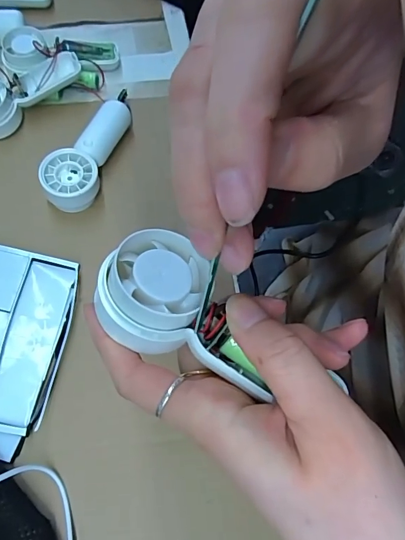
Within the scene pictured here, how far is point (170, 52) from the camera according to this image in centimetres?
42.1

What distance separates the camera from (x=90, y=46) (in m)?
0.375

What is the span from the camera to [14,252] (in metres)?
0.286

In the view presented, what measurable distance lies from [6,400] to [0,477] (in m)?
0.054

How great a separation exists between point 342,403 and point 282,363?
0.021 m

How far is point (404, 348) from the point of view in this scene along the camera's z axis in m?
0.249

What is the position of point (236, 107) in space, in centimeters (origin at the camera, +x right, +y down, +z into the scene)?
(0.6, -3.3, 8.7)

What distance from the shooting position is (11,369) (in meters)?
0.256

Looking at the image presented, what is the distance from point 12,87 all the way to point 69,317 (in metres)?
0.217

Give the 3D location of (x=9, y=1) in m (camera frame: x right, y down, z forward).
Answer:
(-0.204, -0.276, 0.402)

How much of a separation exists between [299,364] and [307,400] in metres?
0.011

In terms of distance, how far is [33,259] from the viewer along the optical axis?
288mm

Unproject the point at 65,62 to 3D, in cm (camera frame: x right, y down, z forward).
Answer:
(-13.1, -19.1, 36.4)

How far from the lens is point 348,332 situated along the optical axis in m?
0.170

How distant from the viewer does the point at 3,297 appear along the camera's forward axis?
270 mm

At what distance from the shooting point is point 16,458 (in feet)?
0.784

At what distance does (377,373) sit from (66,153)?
1.007 ft

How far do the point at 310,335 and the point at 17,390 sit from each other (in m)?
0.200

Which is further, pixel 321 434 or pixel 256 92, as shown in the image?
pixel 321 434
